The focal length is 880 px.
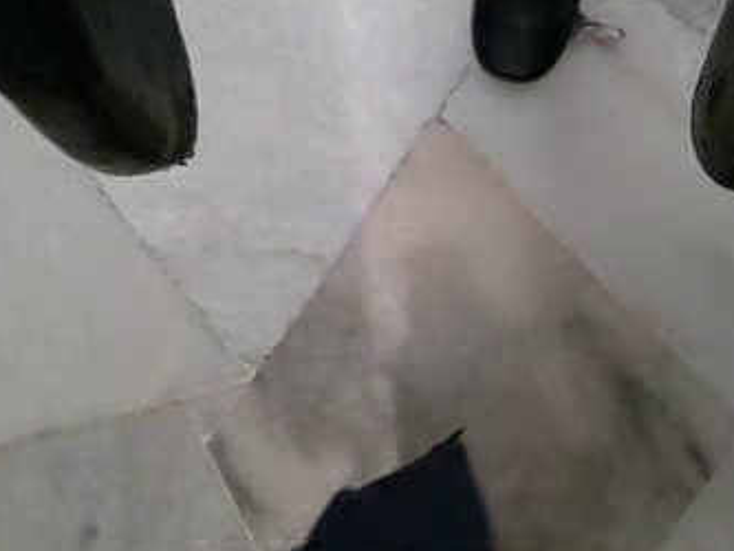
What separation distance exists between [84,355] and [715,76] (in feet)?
1.999

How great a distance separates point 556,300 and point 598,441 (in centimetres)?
10.3

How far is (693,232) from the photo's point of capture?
1.934ft

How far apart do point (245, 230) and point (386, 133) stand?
0.120 m

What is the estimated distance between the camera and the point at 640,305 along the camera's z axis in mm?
598

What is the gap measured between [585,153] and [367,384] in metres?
0.221

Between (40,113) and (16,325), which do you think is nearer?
(40,113)

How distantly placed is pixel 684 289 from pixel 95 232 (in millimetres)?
415

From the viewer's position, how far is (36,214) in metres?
0.646

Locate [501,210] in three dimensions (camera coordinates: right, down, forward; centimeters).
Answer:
(9.3, -4.5, 60.4)

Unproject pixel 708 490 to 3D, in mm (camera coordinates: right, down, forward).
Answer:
(238, 150, 604)

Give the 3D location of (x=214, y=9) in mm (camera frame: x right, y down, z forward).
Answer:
(-105, -185, 613)

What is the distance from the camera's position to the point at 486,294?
61.0cm

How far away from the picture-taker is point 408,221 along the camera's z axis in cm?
61.2

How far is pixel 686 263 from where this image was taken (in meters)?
0.592

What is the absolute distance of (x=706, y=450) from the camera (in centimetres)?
60.1

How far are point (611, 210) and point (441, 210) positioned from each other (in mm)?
117

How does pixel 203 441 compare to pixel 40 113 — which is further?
pixel 203 441

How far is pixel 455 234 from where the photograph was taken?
60.9 centimetres

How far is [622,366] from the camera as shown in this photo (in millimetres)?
603
